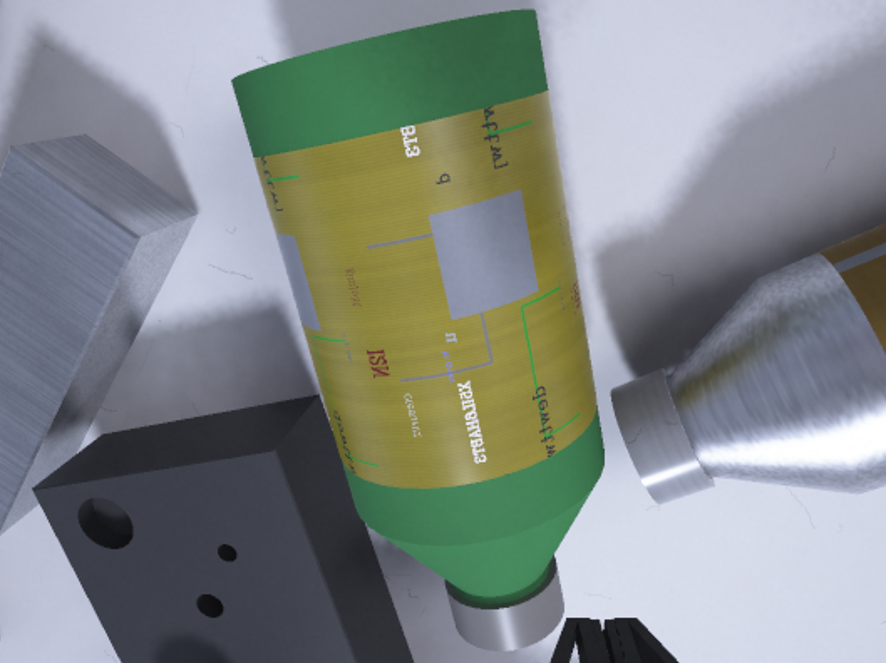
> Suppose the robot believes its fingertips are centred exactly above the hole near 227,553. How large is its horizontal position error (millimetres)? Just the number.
110
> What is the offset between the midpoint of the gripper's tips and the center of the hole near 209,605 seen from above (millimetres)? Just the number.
127
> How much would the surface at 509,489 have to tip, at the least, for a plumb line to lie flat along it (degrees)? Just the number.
65
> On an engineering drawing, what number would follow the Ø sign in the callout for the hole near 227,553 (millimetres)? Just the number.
6
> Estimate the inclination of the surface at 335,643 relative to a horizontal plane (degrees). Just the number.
0
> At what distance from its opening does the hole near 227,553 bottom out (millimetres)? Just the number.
5
